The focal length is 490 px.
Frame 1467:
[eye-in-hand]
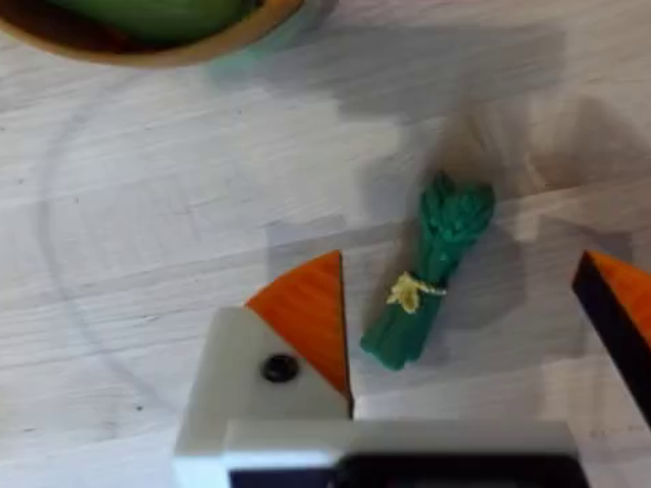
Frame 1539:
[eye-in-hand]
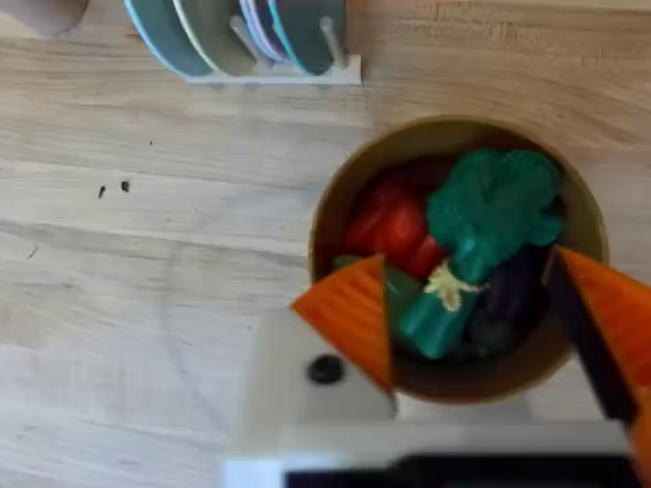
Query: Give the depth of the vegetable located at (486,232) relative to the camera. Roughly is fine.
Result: about 223 mm
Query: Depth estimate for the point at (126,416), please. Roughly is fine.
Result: about 359 mm
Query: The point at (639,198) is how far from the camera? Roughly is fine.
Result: about 306 mm
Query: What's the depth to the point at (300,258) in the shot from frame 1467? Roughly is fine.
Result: about 254 mm
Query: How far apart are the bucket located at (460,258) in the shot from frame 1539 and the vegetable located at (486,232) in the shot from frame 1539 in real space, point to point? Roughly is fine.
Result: about 21 mm
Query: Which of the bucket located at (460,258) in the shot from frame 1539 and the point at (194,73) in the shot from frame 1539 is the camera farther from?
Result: the point at (194,73) in the shot from frame 1539
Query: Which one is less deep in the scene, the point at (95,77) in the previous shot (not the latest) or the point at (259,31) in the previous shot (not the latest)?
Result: the point at (259,31) in the previous shot (not the latest)
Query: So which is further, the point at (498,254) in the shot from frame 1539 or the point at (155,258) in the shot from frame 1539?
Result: the point at (155,258) in the shot from frame 1539
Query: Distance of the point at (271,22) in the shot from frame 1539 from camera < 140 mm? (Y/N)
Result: N
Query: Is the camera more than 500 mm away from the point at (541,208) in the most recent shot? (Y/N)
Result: N
